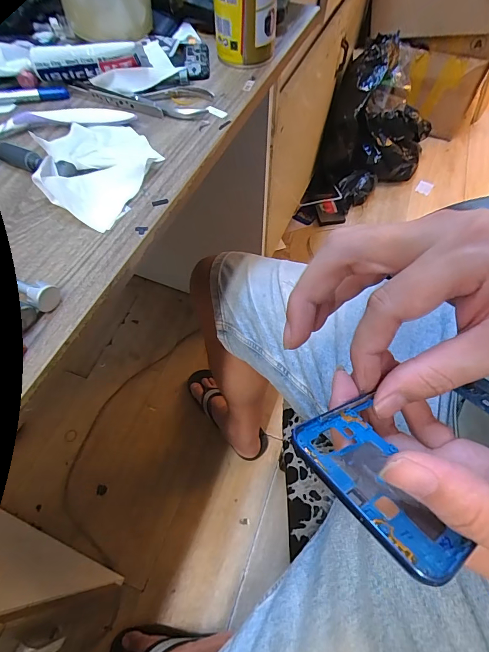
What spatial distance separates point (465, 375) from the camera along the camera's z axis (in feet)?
0.58

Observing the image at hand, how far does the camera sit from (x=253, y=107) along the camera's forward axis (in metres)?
0.39

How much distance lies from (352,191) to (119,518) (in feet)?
4.08

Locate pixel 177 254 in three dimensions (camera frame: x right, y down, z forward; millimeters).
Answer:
(-194, -210, 1064)

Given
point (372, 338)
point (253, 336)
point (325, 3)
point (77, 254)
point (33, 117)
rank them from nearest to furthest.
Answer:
point (372, 338), point (77, 254), point (33, 117), point (253, 336), point (325, 3)

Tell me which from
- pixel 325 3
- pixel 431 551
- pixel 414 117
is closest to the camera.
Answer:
pixel 431 551

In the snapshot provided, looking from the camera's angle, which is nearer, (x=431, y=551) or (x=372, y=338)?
(x=431, y=551)

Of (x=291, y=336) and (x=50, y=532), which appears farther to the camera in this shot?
(x=50, y=532)

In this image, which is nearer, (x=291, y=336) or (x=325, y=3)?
(x=291, y=336)

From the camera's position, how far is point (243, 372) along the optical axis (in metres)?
0.66

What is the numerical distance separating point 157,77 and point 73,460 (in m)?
0.87

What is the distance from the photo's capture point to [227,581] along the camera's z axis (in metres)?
0.78

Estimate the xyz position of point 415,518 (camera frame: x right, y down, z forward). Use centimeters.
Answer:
(6.7, 7.5, 14.3)

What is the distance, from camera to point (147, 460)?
2.989ft

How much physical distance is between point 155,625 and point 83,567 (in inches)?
7.47

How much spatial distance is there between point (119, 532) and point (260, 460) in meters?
0.36

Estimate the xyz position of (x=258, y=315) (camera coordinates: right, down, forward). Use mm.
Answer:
(19, -13, 477)

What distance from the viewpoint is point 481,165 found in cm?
148.1

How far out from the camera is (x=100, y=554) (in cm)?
80.1

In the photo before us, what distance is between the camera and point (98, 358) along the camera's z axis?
104.4cm

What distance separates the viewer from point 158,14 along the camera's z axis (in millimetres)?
462

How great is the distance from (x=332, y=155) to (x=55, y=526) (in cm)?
139.7

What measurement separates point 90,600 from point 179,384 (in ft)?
1.64
